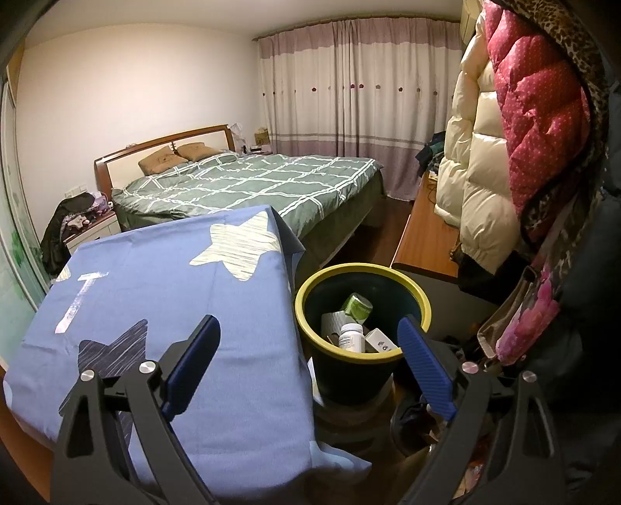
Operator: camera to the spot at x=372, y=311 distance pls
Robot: 0.50 meters
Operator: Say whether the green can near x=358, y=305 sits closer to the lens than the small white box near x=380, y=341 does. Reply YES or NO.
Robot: NO
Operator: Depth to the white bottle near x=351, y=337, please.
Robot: 0.38 meters
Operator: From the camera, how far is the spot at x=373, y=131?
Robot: 2.62 meters
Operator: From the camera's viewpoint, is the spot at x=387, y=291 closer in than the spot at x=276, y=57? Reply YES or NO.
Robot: YES
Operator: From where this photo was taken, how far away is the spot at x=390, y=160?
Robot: 2.67 meters
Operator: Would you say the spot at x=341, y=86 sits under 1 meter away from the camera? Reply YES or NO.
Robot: NO
